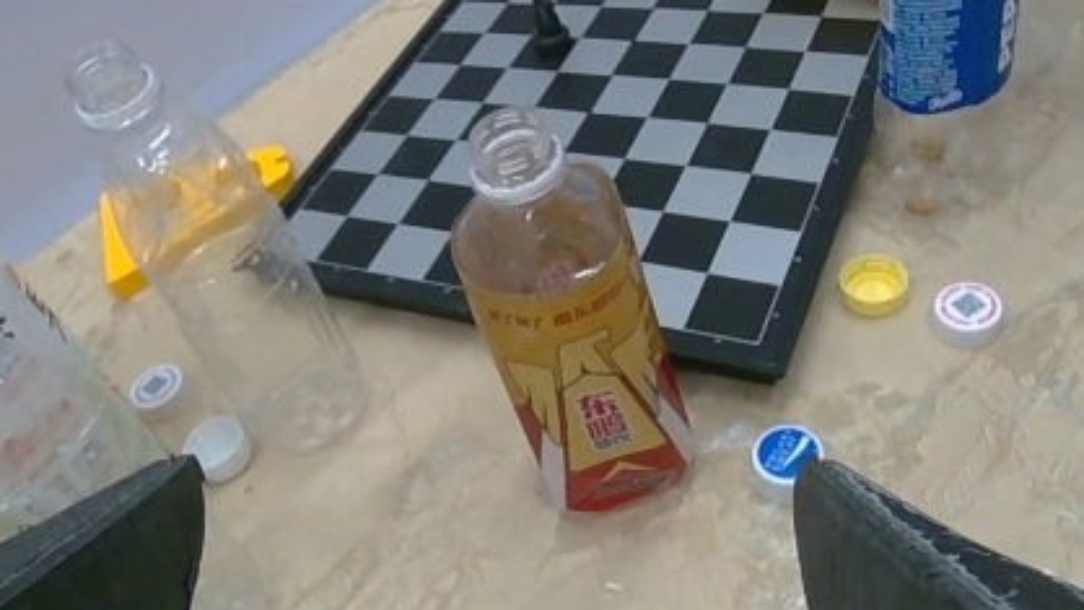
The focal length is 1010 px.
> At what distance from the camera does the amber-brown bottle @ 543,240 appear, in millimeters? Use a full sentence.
The distance from the camera to the amber-brown bottle @ 543,240 is 327 mm.
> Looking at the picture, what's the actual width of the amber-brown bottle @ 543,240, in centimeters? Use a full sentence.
Measured across, the amber-brown bottle @ 543,240 comes to 5.9 cm.
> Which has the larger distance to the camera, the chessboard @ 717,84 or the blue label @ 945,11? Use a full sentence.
Checking the chessboard @ 717,84 against the blue label @ 945,11, the farther from the camera turns out to be the chessboard.
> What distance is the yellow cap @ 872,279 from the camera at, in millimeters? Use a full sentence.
The range from the camera to the yellow cap @ 872,279 is 478 mm.
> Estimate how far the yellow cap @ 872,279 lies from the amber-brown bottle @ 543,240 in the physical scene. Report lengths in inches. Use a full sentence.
Measured in 3D, the distance from the amber-brown bottle @ 543,240 to the yellow cap @ 872,279 is 8.5 in.
